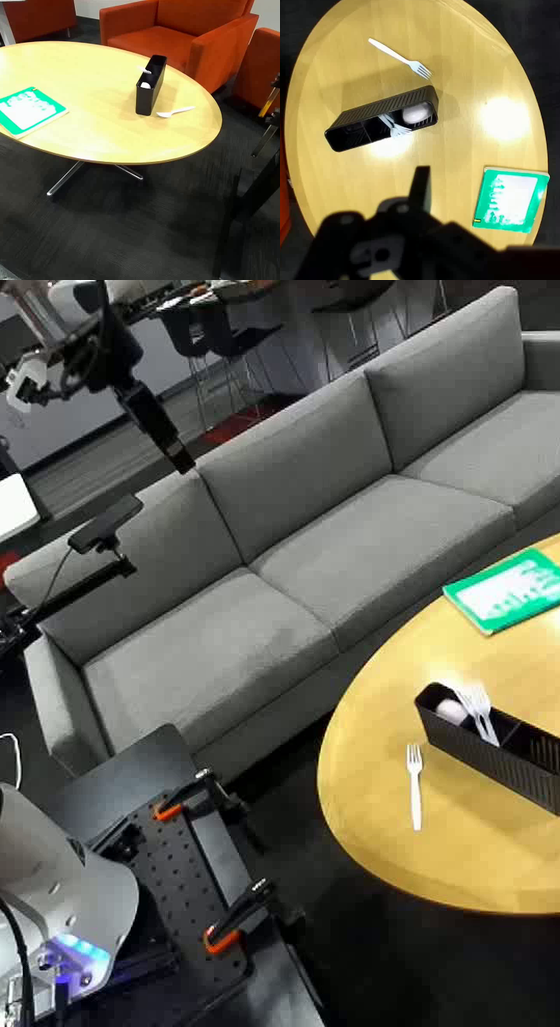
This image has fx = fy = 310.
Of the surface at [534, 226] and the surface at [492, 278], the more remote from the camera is the surface at [534, 226].
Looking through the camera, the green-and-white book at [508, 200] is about 38 in away.
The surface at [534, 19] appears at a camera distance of 47 in.
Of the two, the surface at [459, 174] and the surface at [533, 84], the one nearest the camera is the surface at [459, 174].
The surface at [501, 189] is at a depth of 37 in.
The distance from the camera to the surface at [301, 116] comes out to 33 in.
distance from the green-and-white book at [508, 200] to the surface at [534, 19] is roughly 29 in
